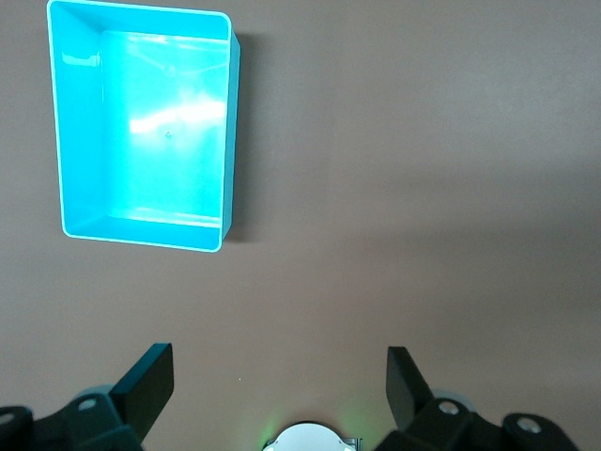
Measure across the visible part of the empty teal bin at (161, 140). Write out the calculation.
Actual size ≈ 25.7 cm
Edges: (56, 121), (236, 131)
Size in pixels = √((236 − 56)² + (131 − 121)²) = 180 px
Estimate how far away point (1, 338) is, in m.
0.703
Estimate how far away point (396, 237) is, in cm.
62.5
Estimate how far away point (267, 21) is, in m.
0.557
